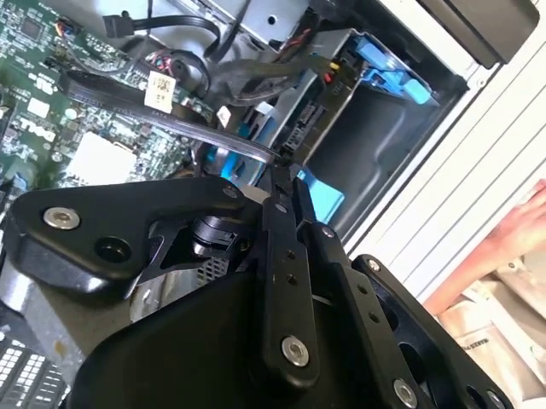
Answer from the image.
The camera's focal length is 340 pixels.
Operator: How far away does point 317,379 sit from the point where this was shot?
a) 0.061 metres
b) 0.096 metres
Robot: a)
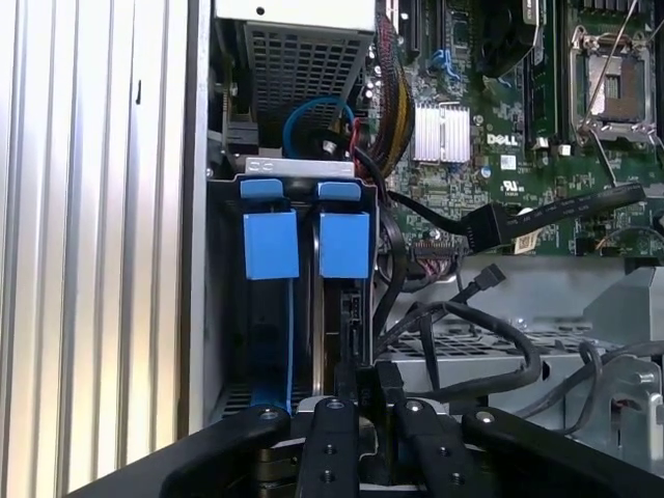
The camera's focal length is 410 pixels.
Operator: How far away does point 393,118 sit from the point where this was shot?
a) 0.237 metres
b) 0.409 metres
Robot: a)
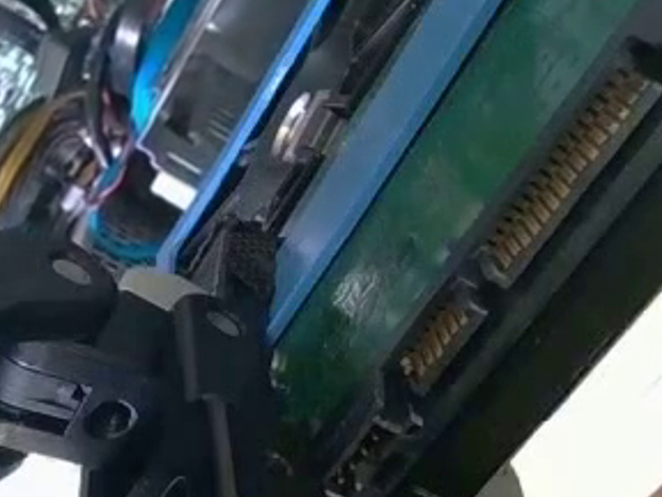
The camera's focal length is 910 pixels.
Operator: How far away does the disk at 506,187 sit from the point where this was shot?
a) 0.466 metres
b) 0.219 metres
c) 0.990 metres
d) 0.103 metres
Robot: d)
